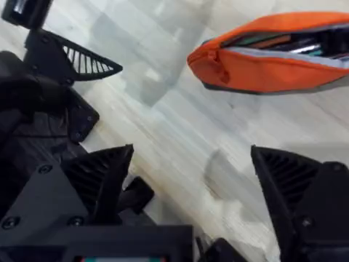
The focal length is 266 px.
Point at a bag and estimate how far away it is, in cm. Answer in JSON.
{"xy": [281, 54], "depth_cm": 32.0}
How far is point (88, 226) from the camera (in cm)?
10.5
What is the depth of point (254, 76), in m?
0.355
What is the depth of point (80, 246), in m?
0.096
